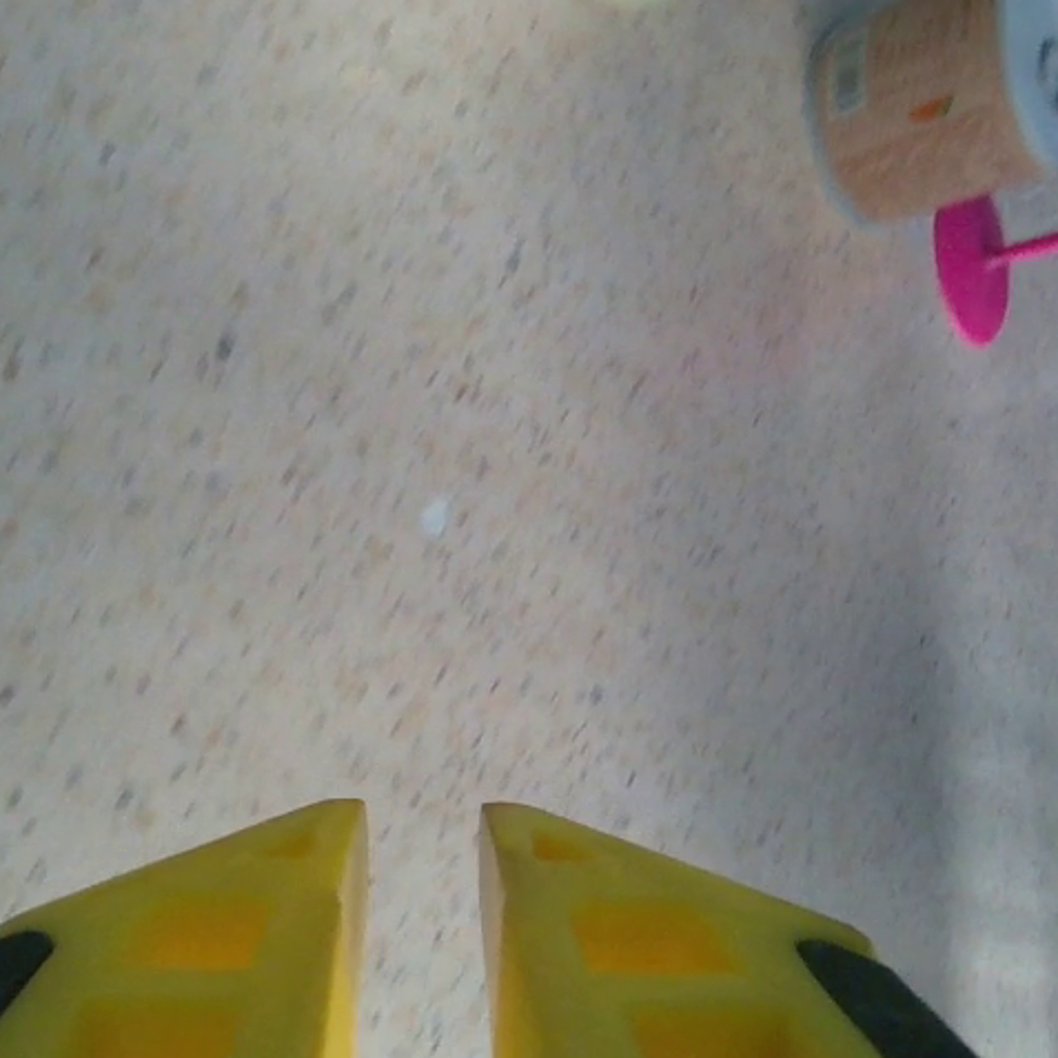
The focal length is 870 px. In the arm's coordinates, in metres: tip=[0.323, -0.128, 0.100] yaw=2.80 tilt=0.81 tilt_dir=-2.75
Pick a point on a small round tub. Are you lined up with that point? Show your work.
Small round tub: at (943, 100)
Spot straight below the gripper: (134, 724)
Error right in the picture ≈ 0.240 m
Error up in the picture ≈ 0.179 m
Picture right, in the arm's axes = (cos(yaw), sin(yaw)) = (cos(2.80), sin(2.80)) = (-0.942, 0.335)
Picture up, in the arm's axes = (-sin(yaw), cos(yaw)) = (-0.335, -0.942)
Move = error right · picture right + error up · picture up = 0.240 · (-0.942, 0.335) + 0.179 · (-0.335, -0.942) = (-0.286, -0.088) m
New position = tip + move = (0.323, -0.128) + (-0.286, -0.088) = (0.037, -0.216) m
Distance to move = √((-0.286)² + (-0.088)²) = 0.299 m
Lined up (within 0.02 m)? 0.299 ≥ 0.02, so no
